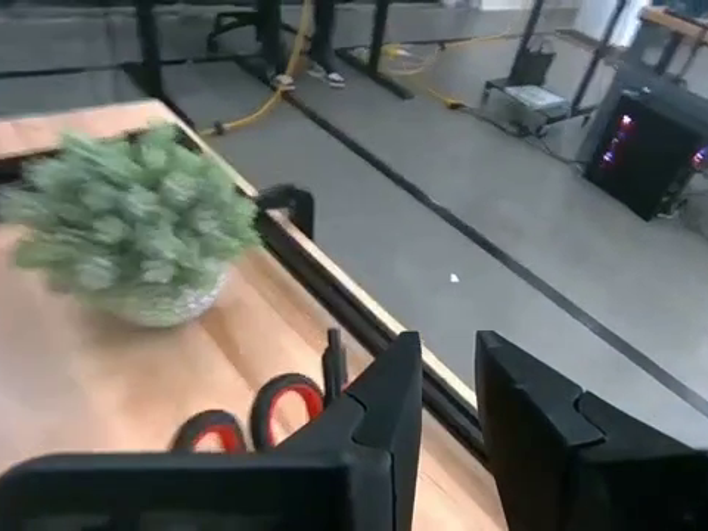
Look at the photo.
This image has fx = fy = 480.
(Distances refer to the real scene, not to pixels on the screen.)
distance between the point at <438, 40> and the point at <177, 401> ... 4.25m.
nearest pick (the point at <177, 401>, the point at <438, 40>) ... The point at <177, 401>.
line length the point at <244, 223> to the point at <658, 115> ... 2.50m.
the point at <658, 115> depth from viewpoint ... 2.18m.
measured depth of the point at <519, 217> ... 2.24m.
